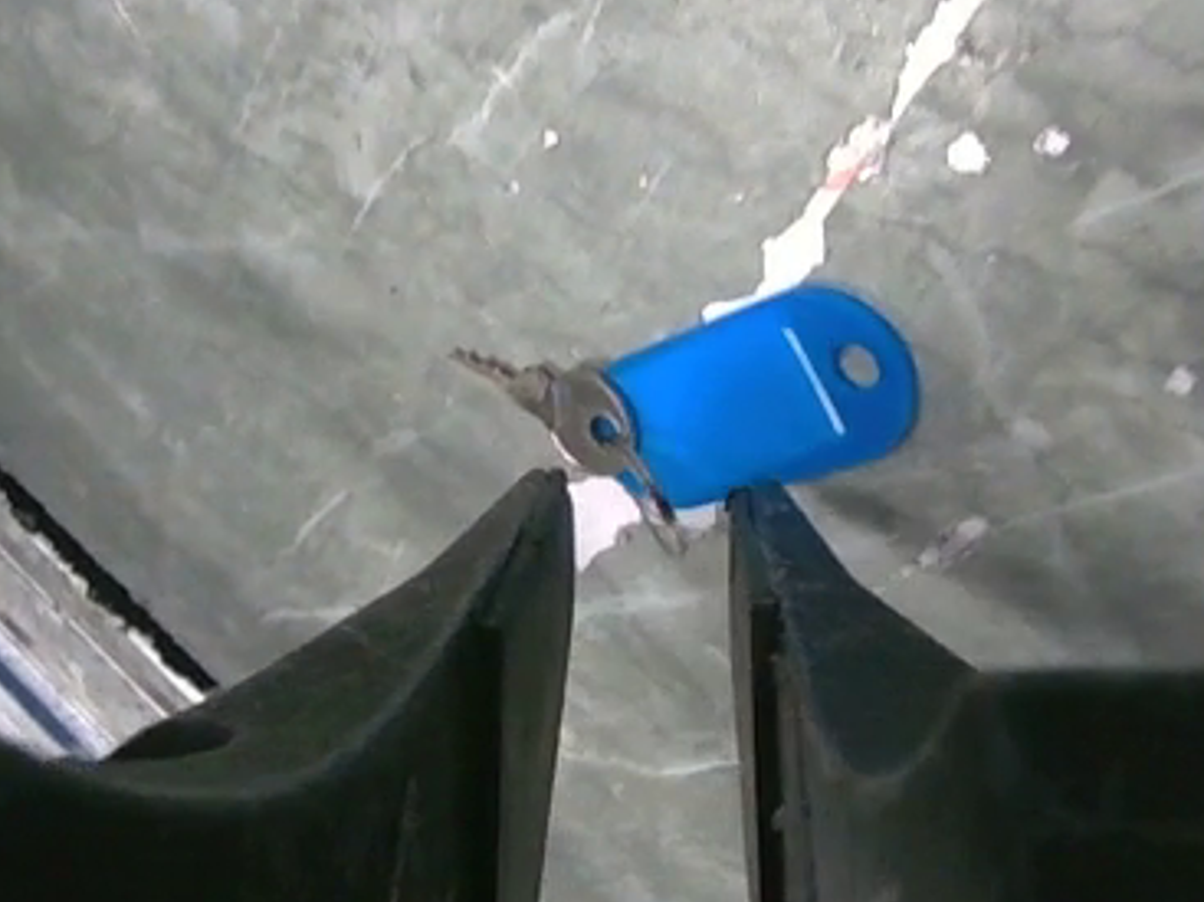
**How far should the jaws open to grab the blue tag?**
about 2.2 centimeters

**Distance of the blue tag from the lens?**
about 14.9 centimeters

